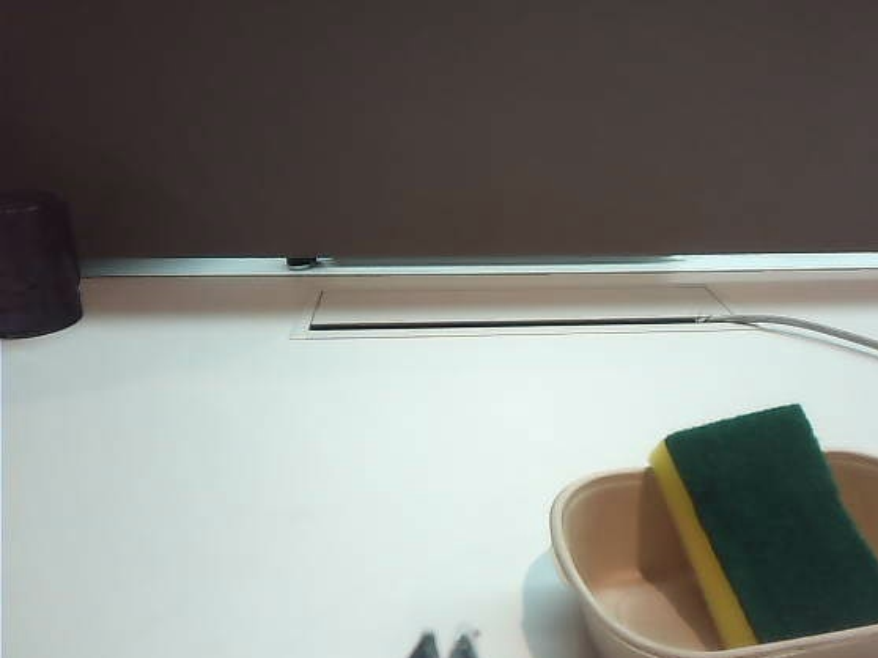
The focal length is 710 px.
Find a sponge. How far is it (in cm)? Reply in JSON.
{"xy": [784, 565], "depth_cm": 28.6}
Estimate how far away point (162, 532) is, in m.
0.36
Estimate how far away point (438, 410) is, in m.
0.47
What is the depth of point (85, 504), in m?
0.38
